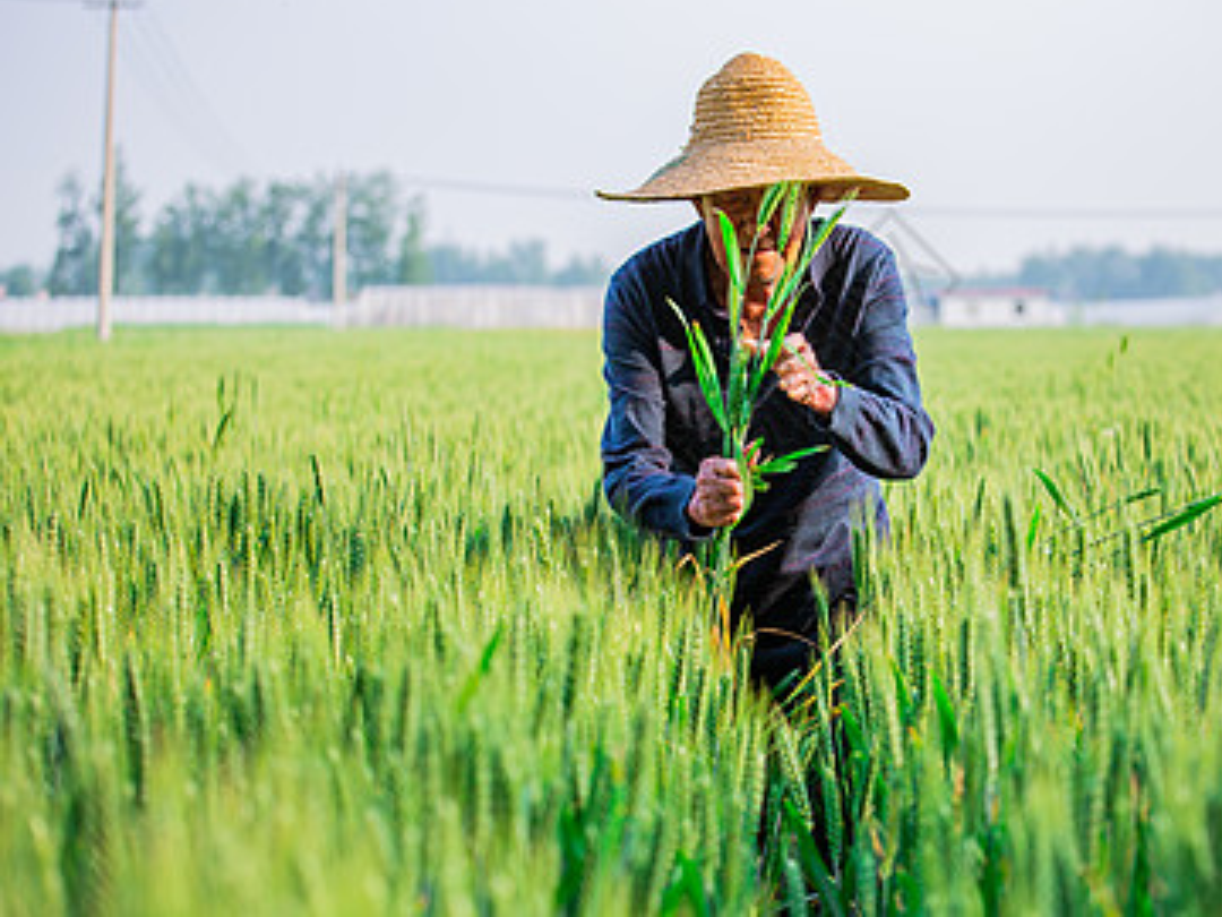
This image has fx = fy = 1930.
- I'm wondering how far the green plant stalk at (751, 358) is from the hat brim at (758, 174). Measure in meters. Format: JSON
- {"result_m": 0.24}
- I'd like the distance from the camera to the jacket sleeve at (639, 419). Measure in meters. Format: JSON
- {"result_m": 2.69}
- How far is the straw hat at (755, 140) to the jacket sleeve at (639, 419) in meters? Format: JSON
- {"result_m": 0.42}
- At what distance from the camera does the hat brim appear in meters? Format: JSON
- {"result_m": 2.45}
